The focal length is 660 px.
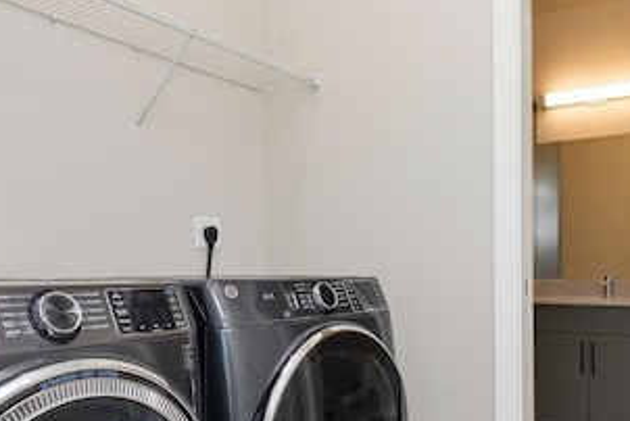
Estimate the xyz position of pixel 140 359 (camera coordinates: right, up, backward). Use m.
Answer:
(-0.31, -0.27, -1.15)

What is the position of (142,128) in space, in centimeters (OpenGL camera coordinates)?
(-56, 26, -222)

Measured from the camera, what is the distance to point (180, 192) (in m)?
2.32

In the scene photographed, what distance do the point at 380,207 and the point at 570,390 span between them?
1.80 meters

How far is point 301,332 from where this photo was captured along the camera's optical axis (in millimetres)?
1483

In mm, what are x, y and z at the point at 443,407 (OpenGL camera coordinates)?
(431, -663, -2130)

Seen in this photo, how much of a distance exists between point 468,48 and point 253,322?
1.25m

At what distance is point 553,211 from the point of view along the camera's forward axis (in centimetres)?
398

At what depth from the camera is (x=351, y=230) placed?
2.41 m

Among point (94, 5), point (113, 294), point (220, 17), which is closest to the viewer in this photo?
point (113, 294)

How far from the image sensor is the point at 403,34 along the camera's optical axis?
2336 millimetres

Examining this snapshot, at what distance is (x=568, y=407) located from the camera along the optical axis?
11.0 ft

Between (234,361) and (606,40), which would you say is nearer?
(234,361)

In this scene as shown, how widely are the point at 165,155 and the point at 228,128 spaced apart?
34cm

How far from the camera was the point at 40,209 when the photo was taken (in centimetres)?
190

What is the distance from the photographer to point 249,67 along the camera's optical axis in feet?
8.59

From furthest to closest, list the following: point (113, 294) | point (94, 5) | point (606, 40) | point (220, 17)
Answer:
1. point (606, 40)
2. point (220, 17)
3. point (94, 5)
4. point (113, 294)

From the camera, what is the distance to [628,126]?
3.77 meters

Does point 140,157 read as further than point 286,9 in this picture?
No

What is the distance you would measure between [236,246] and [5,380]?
1.59 meters

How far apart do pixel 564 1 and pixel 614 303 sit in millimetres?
1860

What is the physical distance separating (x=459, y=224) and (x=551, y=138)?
221cm

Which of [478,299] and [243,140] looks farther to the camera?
[243,140]
